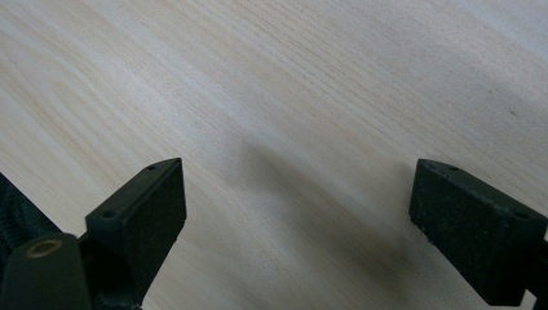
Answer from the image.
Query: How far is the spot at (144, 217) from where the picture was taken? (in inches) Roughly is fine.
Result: Approx. 3 inches
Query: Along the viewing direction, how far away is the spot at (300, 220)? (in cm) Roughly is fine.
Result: Approx. 12 centimetres
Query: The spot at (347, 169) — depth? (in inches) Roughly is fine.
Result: Approx. 5 inches
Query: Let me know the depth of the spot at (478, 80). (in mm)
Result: Approx. 100 millimetres
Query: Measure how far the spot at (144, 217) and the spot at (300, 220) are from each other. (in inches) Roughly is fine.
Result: Approx. 3 inches
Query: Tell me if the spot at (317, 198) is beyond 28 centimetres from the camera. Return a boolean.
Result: False
